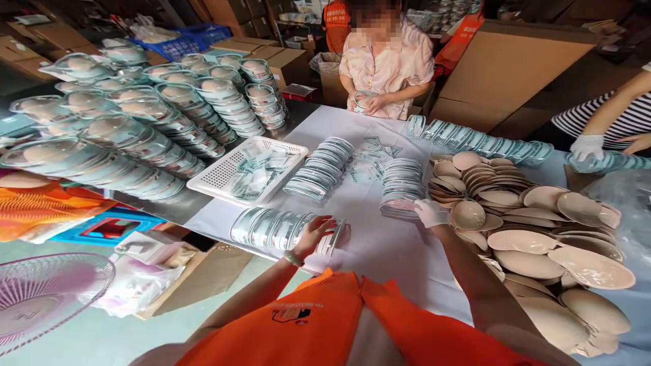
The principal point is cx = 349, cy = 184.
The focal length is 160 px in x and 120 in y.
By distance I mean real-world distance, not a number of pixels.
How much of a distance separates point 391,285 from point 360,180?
50.0cm

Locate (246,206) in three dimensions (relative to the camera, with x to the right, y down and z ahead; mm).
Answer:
(-374, 105, 585)

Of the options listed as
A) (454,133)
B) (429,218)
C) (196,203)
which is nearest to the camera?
(429,218)

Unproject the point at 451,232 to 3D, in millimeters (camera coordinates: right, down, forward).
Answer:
(266, 165, 421)

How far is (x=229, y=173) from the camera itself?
0.733 meters

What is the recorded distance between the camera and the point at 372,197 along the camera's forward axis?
0.695 meters

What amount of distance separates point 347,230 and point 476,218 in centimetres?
45.6

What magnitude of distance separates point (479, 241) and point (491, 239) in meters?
0.074

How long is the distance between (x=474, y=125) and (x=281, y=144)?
70.17 inches

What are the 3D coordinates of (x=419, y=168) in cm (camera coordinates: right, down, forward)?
(29.5, -9.0, 68.7)

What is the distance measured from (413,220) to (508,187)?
42.5cm

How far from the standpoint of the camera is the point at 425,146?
905 millimetres

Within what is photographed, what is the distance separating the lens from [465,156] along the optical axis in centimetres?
74.6

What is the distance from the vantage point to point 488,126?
155.8 centimetres

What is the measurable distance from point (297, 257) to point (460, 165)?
0.812 meters

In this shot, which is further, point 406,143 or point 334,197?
point 406,143

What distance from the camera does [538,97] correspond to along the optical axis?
1272 mm

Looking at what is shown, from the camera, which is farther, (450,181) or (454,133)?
(454,133)

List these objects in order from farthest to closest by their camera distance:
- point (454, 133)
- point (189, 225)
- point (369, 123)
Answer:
point (369, 123), point (454, 133), point (189, 225)

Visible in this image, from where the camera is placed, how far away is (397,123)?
3.373ft

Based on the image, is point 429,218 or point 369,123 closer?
point 429,218

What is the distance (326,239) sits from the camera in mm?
482

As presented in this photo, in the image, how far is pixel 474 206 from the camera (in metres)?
0.578
